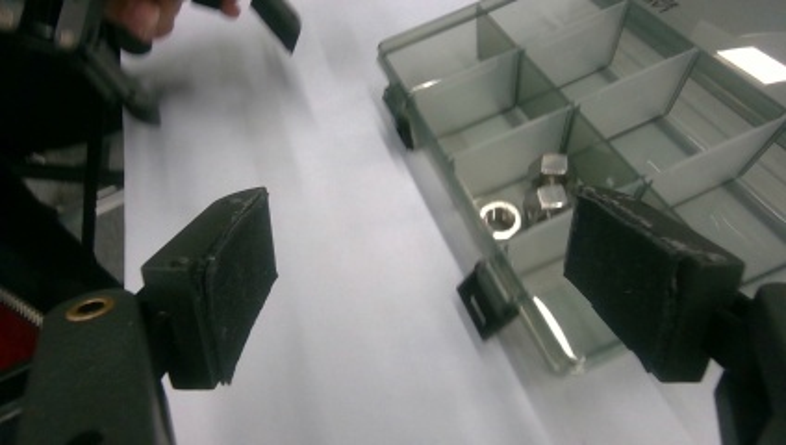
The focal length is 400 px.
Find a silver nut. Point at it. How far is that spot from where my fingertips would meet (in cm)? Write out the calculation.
Where the fingertips would meet: pixel (424, 245), depth ~ 11.2 cm
Silver nut: pixel (547, 199), depth ~ 19.2 cm
Ahead = object depth - fingertip depth = 19.2 - 11.2 = 8.0 cm
Right of the fingertips ~ 6.5 cm
Down from the fingertips ~ -1.7 cm
Distance = sqrt(ahead**2 + right**2 + down**2) = sqrt(8.0**2 + 6.5**2 + (-1.7)**2) = 10.4 cm
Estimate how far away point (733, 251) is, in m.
0.177
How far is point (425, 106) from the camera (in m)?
0.216
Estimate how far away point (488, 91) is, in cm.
22.4
